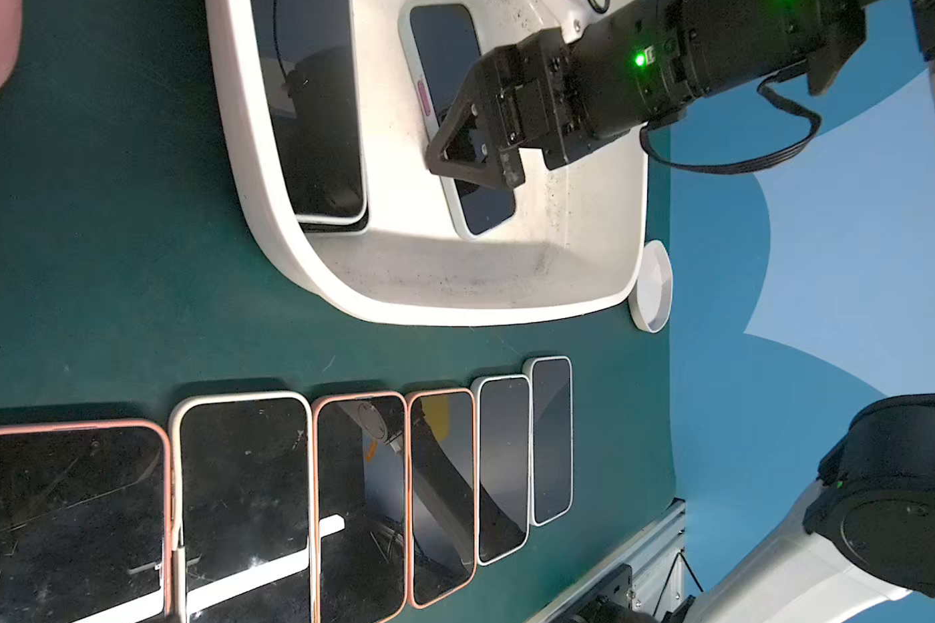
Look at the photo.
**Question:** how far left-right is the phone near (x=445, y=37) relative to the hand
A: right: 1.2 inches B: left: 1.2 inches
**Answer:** A

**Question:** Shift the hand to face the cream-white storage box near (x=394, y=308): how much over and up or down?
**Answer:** Left: 0.2 inches, up: 0.5 inches.

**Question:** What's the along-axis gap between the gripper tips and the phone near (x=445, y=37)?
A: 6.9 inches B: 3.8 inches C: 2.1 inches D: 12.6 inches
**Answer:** D

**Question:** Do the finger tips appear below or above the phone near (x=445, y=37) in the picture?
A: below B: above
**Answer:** A

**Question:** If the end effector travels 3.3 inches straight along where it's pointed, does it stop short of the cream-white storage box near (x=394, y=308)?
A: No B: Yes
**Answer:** B

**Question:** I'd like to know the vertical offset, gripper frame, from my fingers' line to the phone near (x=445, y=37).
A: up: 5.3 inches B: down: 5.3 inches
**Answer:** A

